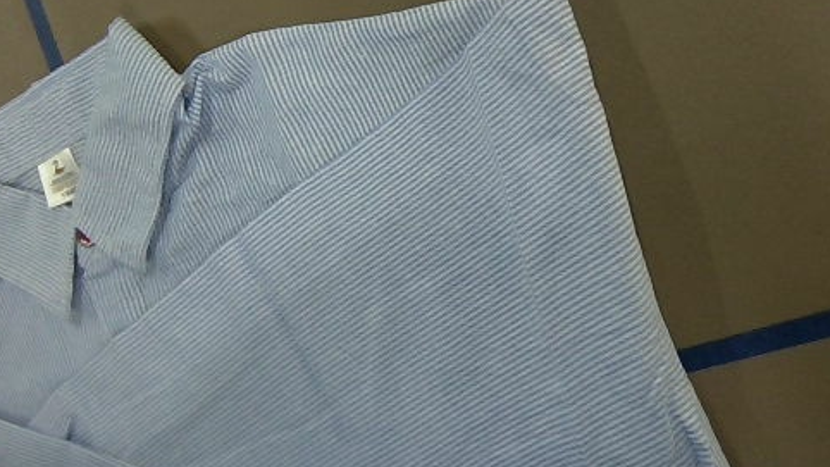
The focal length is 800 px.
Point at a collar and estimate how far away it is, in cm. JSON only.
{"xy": [109, 102], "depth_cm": 37.9}
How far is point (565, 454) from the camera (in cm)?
32.7
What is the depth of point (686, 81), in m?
0.300
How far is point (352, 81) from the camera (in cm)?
34.5
